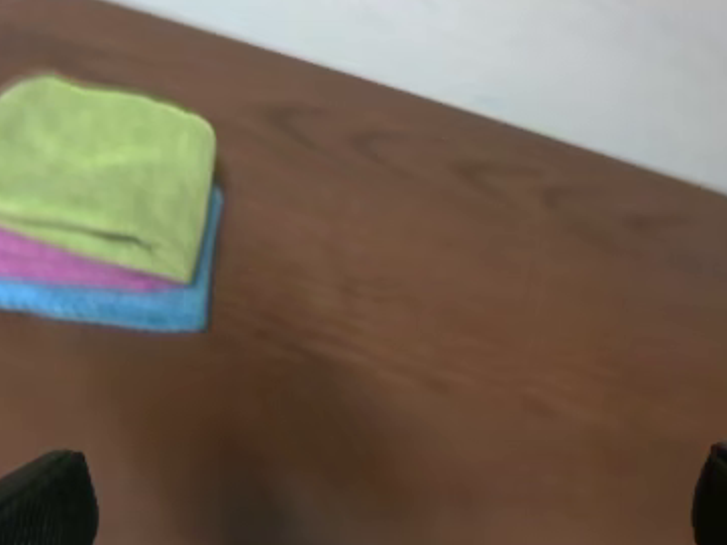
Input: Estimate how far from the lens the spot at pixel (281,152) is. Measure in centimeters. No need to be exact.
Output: about 58 cm
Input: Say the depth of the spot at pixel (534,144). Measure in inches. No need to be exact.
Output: about 28 in
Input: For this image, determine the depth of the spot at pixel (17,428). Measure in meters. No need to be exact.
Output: about 0.38 m
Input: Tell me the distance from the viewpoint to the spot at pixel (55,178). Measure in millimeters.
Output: about 380 mm
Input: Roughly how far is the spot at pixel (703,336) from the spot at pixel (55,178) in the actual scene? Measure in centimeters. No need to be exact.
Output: about 56 cm
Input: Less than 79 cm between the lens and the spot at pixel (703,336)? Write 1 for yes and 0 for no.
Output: 1
